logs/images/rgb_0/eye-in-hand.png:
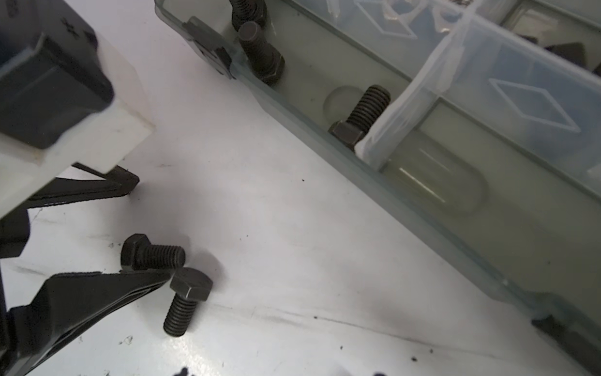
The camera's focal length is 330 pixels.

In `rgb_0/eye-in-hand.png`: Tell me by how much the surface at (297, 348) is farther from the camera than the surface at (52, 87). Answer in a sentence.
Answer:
With the surface at (52, 87) set to zero depth, the surface at (297, 348) sits at 8.8cm.
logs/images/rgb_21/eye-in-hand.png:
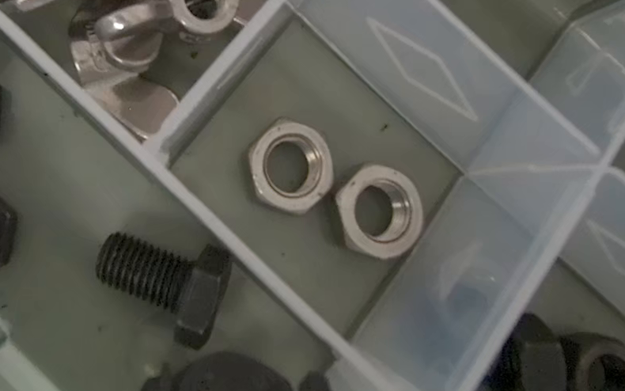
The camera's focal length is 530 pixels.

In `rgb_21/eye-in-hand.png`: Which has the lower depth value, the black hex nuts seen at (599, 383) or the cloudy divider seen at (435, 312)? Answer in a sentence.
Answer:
Of the black hex nuts seen at (599, 383) and the cloudy divider seen at (435, 312), the one in front from the camera's view is the cloudy divider.
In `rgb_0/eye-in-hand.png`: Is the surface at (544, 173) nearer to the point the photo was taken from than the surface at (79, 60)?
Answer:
nope
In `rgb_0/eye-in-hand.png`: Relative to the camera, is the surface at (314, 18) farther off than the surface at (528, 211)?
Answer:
yep
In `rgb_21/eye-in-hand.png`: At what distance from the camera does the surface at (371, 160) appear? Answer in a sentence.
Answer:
The surface at (371, 160) has a depth from the camera of 16.9cm.
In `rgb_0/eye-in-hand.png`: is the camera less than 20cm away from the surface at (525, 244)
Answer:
yep
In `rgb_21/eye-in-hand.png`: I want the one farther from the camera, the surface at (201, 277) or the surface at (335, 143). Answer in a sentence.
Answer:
When the surface at (201, 277) and the surface at (335, 143) are compared by camera distance, the farther is the surface at (335, 143).
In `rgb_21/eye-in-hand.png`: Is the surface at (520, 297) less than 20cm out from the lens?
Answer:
yep
